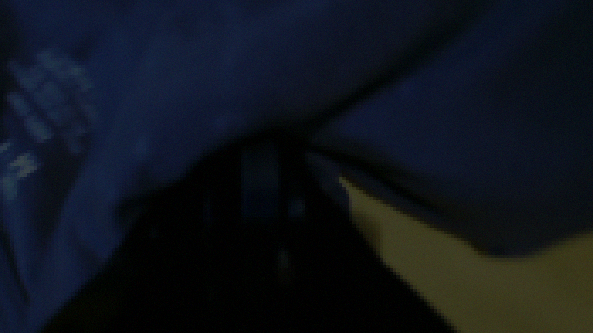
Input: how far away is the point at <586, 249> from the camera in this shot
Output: 0.110 metres
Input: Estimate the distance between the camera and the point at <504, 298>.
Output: 0.109 metres
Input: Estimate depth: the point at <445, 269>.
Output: 0.110 metres
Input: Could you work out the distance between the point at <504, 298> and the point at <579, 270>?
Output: 0.019 metres
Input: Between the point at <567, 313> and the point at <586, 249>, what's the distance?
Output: 0.016 metres
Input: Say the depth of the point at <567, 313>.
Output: 0.108 metres
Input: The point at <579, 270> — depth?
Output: 0.110 metres
